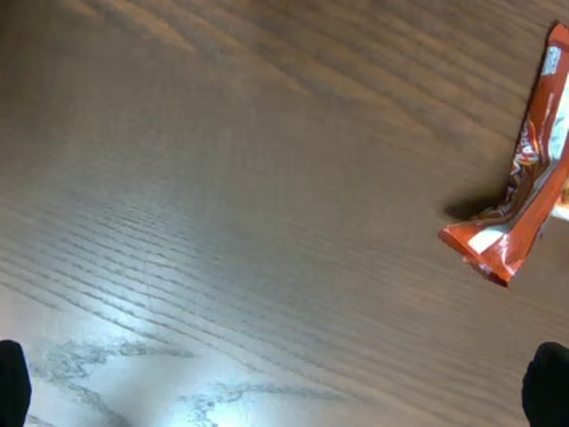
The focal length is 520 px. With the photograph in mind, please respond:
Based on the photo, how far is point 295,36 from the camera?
32.5cm

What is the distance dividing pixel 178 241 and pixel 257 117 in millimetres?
94

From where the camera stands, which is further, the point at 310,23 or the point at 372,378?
the point at 372,378

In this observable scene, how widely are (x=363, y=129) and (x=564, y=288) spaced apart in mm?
181

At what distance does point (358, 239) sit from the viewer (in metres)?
0.348

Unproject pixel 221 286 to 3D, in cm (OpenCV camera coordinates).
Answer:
(-4.1, 4.8, 34.5)

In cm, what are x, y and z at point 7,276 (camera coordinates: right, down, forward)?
(-17.8, 4.1, 33.2)

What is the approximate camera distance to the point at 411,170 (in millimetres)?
344

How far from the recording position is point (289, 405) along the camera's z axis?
360mm

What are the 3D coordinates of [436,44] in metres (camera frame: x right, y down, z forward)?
(0.099, -0.110, 0.334)

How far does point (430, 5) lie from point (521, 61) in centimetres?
7.2

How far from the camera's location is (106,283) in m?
0.338

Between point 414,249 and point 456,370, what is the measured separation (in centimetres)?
9.1

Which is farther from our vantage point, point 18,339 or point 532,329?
point 532,329

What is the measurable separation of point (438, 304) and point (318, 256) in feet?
0.294

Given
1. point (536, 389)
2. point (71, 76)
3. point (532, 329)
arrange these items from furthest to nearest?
point (532, 329)
point (71, 76)
point (536, 389)

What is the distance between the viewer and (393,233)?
0.349 m

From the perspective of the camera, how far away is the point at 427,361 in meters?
0.364

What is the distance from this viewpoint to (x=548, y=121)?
325 mm

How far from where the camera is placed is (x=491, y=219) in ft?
1.088

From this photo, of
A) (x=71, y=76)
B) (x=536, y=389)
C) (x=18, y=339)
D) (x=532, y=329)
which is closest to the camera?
(x=536, y=389)

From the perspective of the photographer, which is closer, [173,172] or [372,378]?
[173,172]

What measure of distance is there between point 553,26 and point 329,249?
20.9cm
